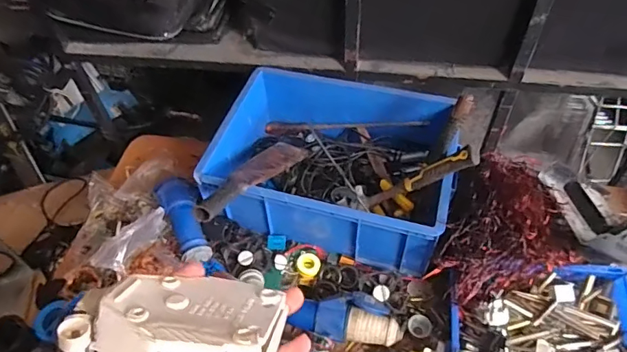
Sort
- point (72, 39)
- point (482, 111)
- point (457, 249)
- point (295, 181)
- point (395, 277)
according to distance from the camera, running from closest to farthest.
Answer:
point (457, 249)
point (395, 277)
point (295, 181)
point (72, 39)
point (482, 111)

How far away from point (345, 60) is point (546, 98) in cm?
73.3

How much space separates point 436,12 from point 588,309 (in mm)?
669

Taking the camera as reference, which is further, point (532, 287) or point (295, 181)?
point (295, 181)

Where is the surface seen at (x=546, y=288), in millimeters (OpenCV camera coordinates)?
(418, 202, 829)

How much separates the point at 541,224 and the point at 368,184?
1.251 ft

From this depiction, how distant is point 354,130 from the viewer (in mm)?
1153

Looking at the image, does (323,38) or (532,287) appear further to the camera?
(323,38)

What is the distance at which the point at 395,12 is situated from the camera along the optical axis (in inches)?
40.30

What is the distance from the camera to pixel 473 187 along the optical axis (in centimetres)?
82.9

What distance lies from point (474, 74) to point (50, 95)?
136.3 centimetres

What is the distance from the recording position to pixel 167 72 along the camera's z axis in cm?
194.4

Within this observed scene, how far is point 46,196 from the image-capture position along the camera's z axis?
4.643ft

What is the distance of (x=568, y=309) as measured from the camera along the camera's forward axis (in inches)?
32.51

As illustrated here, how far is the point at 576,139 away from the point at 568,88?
45.9 cm

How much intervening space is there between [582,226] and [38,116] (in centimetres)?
165.5

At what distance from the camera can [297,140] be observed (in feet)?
3.699

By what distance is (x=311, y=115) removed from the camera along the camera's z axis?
1.159 m

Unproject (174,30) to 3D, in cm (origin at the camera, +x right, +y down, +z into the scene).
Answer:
(-31.7, -33.1, 105.4)

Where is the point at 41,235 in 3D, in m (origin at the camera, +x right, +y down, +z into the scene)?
(-0.812, 0.178, 1.381)

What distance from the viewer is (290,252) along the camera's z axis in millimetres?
955

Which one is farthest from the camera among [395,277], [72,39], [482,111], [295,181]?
[482,111]

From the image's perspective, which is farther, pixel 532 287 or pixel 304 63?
pixel 304 63
